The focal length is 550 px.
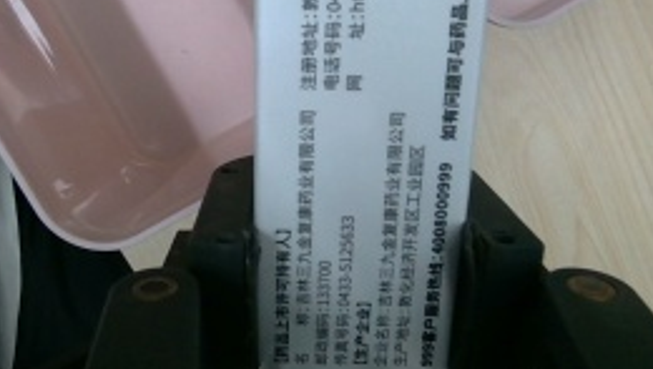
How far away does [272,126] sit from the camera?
7.6cm

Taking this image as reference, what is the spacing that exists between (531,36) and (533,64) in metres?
0.02

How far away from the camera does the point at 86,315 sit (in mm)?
392

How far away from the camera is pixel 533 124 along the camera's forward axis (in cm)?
33.7

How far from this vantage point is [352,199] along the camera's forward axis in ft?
0.26

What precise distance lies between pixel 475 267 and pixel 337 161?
2.4 cm

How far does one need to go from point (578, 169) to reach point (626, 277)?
8.5 centimetres

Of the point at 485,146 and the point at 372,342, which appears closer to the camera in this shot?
the point at 372,342

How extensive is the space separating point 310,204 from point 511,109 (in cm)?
28.1

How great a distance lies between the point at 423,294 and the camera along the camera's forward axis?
84 millimetres

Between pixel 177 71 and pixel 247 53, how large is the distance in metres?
0.04

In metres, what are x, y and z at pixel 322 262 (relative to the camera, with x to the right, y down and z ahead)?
(-0.001, 0.012, 0.082)

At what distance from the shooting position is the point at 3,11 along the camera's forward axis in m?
0.24

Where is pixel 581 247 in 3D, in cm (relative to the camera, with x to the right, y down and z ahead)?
(16.3, 4.0, 36.2)

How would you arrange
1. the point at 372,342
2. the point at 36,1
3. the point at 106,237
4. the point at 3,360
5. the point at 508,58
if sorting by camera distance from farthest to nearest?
the point at 3,360
the point at 508,58
the point at 36,1
the point at 106,237
the point at 372,342

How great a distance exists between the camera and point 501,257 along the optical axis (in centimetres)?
7.5

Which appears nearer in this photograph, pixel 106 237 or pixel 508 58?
pixel 106 237

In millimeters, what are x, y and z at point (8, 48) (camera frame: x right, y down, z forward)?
(-134, -57, 218)

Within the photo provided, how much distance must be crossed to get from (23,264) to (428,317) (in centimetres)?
36.9

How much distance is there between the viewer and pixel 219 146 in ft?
0.99

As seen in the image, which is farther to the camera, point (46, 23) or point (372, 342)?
point (46, 23)

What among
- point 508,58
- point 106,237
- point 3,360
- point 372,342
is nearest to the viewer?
point 372,342

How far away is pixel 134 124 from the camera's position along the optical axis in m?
0.30
